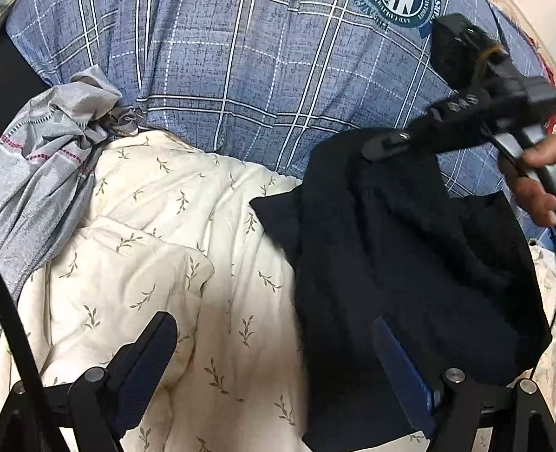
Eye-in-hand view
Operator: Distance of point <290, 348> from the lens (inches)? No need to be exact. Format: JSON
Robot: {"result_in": 9}
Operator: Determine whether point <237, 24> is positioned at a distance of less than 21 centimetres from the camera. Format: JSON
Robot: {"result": false}
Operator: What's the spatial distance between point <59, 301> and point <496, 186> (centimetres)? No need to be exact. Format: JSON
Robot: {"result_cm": 71}
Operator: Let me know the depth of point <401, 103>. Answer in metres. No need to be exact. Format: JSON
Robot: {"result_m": 0.36}
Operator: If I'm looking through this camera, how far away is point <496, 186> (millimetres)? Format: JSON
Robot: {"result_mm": 473}
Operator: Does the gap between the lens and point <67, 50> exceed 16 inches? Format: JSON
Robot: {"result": false}
